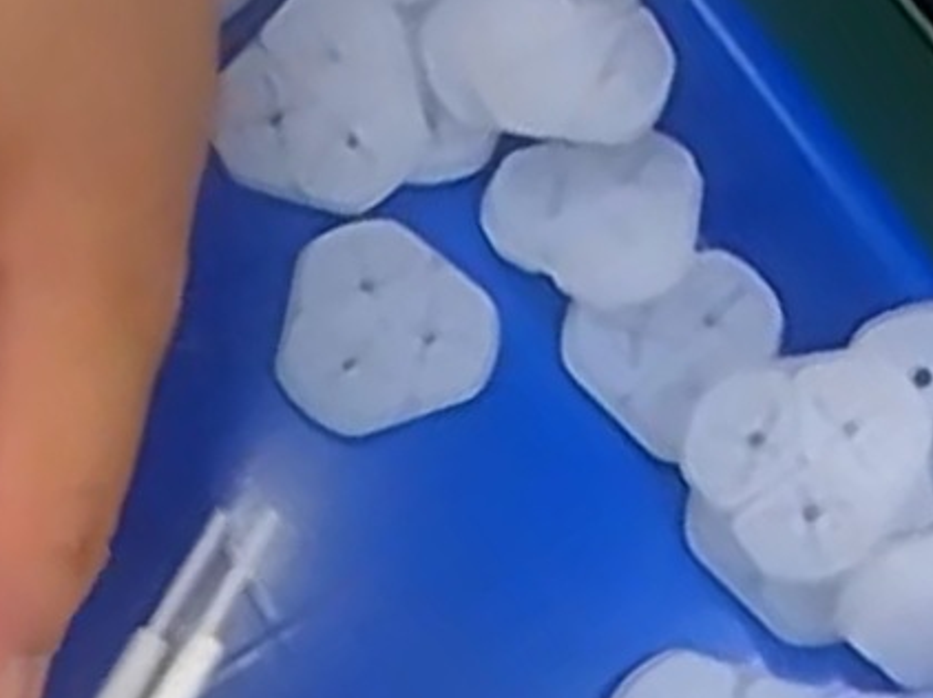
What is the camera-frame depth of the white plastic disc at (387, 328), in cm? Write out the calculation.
Edge pixels: (281, 328), (499, 328)
Real size parallel to the image plane ≈ 3.7 cm
Size in pixels = 499 - 281 = 218 px
Focal length ≈ 1760 px
Distance from the camera = focal length · real size / size in pixels = 1760 · 3.7 / 218 = 29.9 cm
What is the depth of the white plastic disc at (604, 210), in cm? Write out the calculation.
Edge pixels: (479, 220), (701, 220)
Real size parallel to the image plane ≈ 3.8 cm
Size in pixels = 701 - 479 = 222 px
Distance from the camera = focal length · real size / size in pixels = 1760 · 3.8 / 222 = 30.1 cm
